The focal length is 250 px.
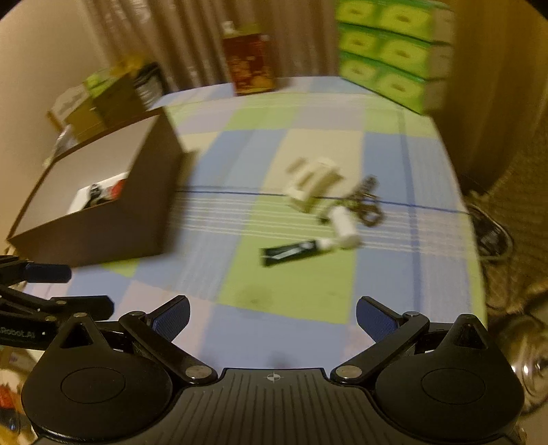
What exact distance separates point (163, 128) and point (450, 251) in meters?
0.474

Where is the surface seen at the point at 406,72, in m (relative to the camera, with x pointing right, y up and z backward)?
(0.267, 0.333, -0.385)

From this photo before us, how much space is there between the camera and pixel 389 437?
3.4cm

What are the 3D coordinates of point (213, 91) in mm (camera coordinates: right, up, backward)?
(-180, 435, -657)

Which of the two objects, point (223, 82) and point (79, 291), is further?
point (223, 82)

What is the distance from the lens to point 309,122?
463 millimetres

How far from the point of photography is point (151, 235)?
319mm

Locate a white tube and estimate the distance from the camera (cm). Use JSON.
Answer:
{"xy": [344, 226], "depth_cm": 28.9}

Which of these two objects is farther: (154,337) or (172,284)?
(172,284)

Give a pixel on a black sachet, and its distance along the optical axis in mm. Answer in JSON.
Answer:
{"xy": [290, 252], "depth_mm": 299}

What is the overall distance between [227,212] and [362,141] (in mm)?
262

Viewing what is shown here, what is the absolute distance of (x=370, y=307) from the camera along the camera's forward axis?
0.118m

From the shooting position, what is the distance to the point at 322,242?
295mm

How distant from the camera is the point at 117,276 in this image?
13.18 inches

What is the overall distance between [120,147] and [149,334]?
1.679 ft

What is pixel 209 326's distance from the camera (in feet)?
0.890

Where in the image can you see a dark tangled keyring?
(368, 202)

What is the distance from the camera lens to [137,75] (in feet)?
3.903

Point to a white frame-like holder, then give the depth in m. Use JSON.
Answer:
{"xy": [313, 183], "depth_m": 0.334}

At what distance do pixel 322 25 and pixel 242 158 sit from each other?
48.38 inches
